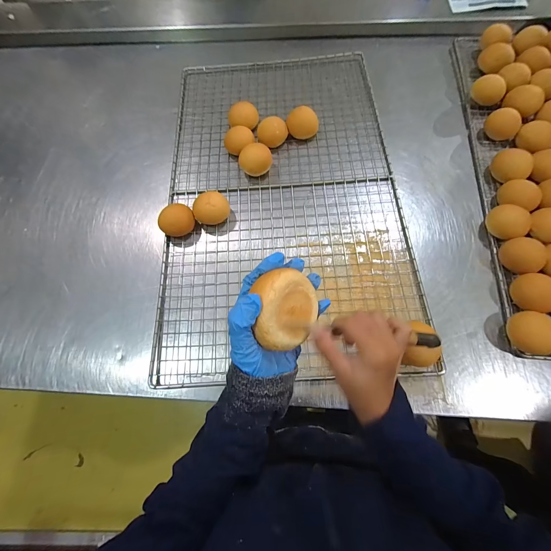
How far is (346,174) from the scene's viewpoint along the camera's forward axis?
0.650 meters

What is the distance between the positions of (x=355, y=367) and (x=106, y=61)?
1113 millimetres

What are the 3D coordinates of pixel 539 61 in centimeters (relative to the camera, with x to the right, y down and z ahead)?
(66.5, -54.0, 67.9)

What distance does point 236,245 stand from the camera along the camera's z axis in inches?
23.92

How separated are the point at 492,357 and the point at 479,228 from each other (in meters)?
0.272

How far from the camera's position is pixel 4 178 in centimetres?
70.7

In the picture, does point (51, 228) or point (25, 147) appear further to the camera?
point (25, 147)

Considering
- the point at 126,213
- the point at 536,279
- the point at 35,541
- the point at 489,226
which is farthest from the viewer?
the point at 35,541

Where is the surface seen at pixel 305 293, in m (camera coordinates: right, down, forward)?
(0.029, 0.018, 0.260)

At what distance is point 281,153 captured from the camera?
68.7 cm

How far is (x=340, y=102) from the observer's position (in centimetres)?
74.6

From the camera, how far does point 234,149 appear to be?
0.678 metres

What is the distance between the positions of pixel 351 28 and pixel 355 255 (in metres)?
0.850

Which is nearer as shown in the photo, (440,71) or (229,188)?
(229,188)

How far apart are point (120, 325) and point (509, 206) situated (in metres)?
0.829

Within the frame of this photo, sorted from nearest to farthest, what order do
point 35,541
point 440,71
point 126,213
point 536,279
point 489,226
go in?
1. point 536,279
2. point 489,226
3. point 126,213
4. point 440,71
5. point 35,541

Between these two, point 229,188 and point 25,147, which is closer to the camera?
point 229,188

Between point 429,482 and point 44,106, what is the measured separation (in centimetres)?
120.1

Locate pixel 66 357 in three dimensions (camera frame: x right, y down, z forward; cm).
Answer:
(-41.7, 16.4, 53.8)

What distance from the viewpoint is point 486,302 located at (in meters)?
0.532

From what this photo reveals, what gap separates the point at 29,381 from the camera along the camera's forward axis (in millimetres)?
529

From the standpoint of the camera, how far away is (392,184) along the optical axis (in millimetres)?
636

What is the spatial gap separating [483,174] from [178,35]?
98.4 centimetres
